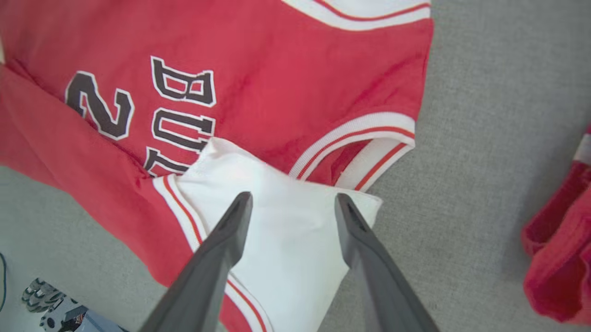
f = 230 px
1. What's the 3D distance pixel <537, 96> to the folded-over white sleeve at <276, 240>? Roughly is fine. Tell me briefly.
As the crow flies, pixel <537, 96> to the folded-over white sleeve at <276, 240> is 207 mm.
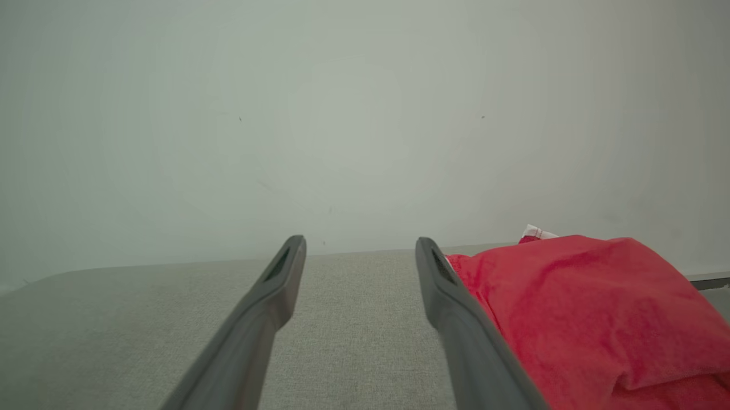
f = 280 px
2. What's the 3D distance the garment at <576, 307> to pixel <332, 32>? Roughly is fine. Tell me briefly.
As the crow flies, the garment at <576, 307> to pixel <332, 32> is 659 mm.
